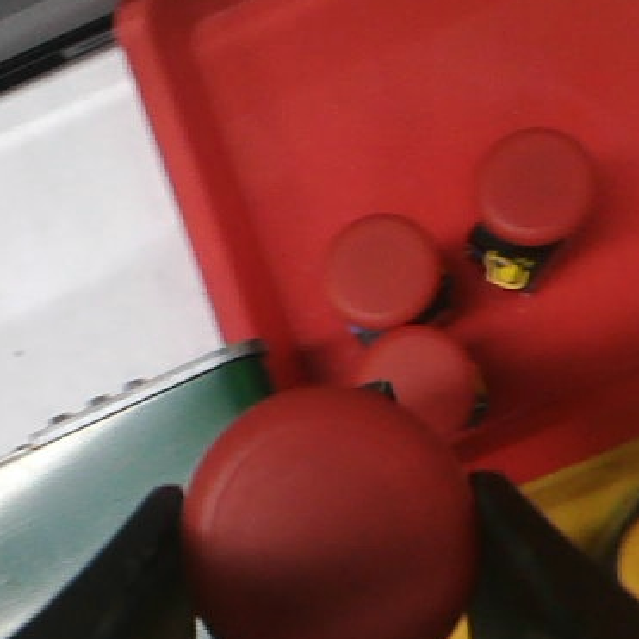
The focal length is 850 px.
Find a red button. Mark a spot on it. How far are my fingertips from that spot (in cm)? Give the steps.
Where the fingertips would meet: pixel (340, 547), depth ≈ 11.7 cm
Red button: pixel (329, 533), depth ≈ 9.8 cm
Ahead = object depth - fingertip depth = 9.8 - 11.7 = -1.9 cm
Right of the fingertips ≈ -0.2 cm
Down from the fingertips ≈ -0.7 cm
Distance = √(ahead² + right² + down²) = √((-1.9)² + (-0.2)² + (-0.7)²) = 2.0 cm
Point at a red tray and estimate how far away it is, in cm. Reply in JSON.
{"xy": [333, 68], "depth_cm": 36.7}
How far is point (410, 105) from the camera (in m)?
0.357
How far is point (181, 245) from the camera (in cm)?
36.4
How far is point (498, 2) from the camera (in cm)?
36.0
